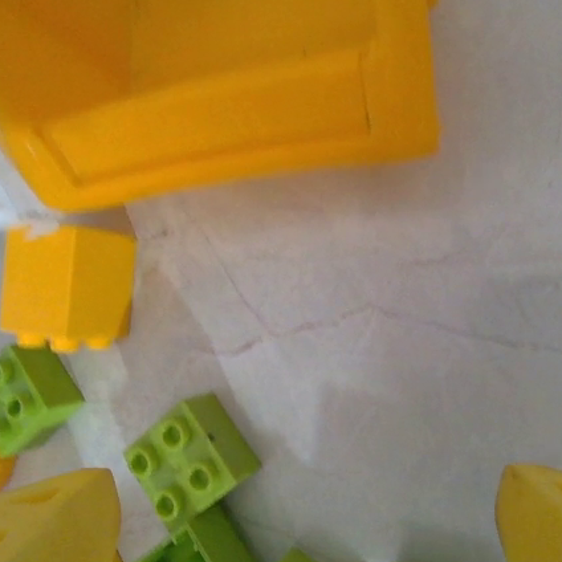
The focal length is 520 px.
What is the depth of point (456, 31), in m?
0.158
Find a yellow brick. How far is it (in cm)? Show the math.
Position in the image: (66, 286)
Endpoints: (62, 352), (73, 227)
Size in the image = √((73 - 62)² + (352 - 227)²) = 125 px
Real size ≈ 4.3 cm
Distance from the camera = focal length × real size / size in the image = 520 × 4.3 / 125 = 17.9 cm
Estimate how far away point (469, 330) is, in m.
0.154
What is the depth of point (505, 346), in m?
0.151
